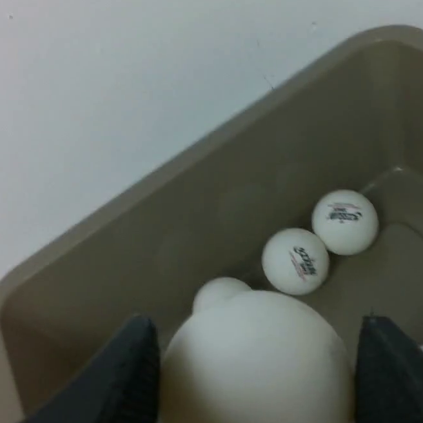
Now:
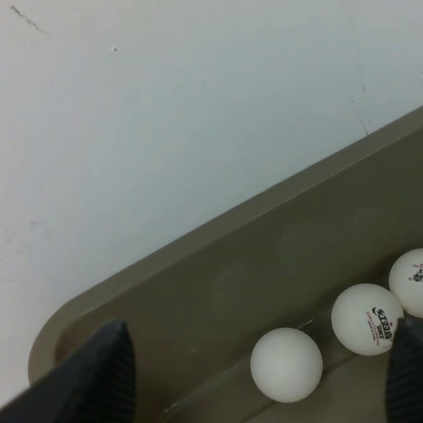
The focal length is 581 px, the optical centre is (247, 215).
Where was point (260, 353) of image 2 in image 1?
[201, 303]
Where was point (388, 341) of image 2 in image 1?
[314, 277]
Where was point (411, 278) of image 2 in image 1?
[328, 217]
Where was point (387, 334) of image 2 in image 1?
[311, 270]
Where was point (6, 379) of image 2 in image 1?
out of view
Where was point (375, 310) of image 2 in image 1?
[296, 249]
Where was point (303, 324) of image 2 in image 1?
[240, 277]
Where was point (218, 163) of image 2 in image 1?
[133, 124]
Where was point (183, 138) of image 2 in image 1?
[93, 101]
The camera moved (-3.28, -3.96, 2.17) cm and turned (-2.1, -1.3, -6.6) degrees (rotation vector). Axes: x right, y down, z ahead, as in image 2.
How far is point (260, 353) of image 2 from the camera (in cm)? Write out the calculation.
Same point in image 1: (201, 303)
Lens distortion: small
Without the rotation = (201, 303) rotated by (2.1, 1.3, 6.6) degrees = (206, 276)
Parallax in y = 276 - 353 = -77 px
Pixels from centre = 276 - 215 = 61 px
Depth = (focal length * move down - pixels from centre * move ahead) / parallax = (581 * (-3.96) - 61 * 2.17) / (-77) = (-2300.76 - 132.37) / (-77) = -2433.13 / (-77) = 31.6 cm
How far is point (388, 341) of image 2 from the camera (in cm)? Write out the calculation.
Same point in image 1: (314, 277)
Lens distortion: small
Without the rotation = (314, 277) rotated by (2.1, 1.3, 6.6) degrees = (321, 264)
Parallax in y = 264 - 341 = -77 px
Pixels from centre = 264 - 215 = 49 px
Depth = (focal length * move down - pixels from centre * move ahead) / parallax = (581 * (-3.96) - 49 * 2.17) / (-77) = (-2300.76 - 106.33) / (-77) = -2407.09 / (-77) = 31.3 cm
